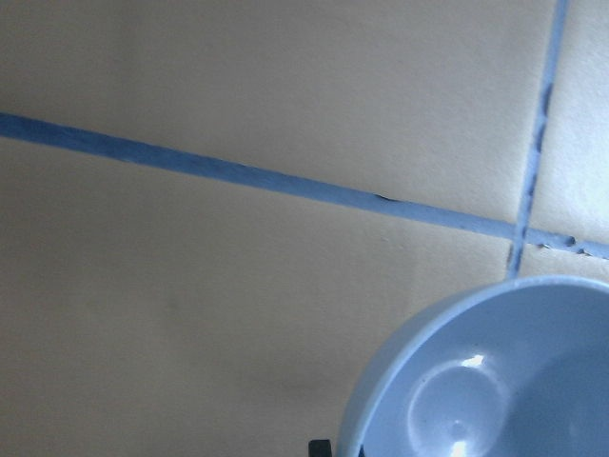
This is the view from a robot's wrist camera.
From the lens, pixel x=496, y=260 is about 27.1 cm away.
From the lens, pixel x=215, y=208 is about 20.9 cm away.
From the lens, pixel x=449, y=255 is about 25.8 cm away.
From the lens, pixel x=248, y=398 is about 22.0 cm away.
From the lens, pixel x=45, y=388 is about 18.8 cm away.
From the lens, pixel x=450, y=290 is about 26.0 cm away.
